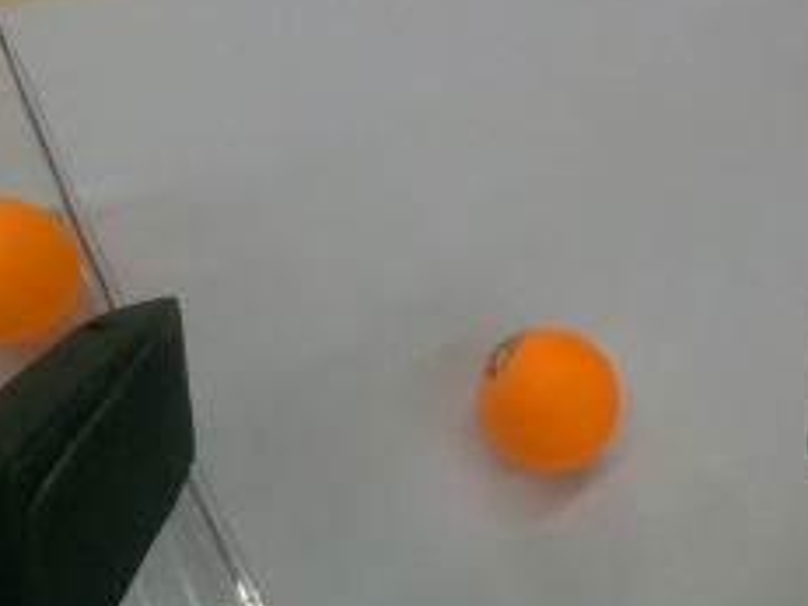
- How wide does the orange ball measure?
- 0.039 meters
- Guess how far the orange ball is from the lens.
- 0.198 meters
